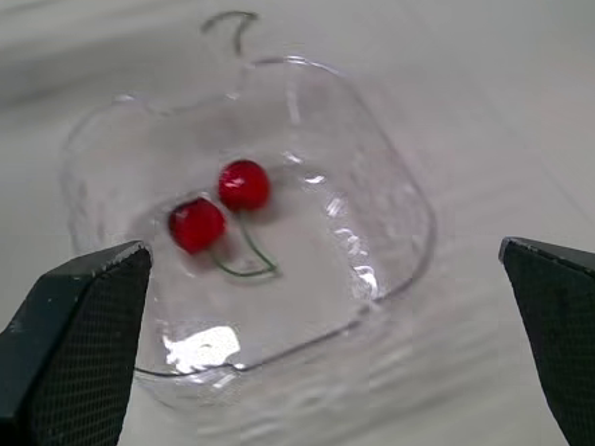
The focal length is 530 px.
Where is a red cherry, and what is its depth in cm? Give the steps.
Pixel: (198, 223)
Opposite edges: (176, 241), (215, 207)
Apparent span = √((215 - 176)² + (241 - 207)²) = 52 px
Real span ≈ 2.8 cm
Depth = focal length · real span / apparent span = 530 · 2.8 / 52 = 28.5 cm
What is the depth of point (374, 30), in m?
0.41
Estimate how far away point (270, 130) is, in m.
0.35
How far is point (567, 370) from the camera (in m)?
0.08
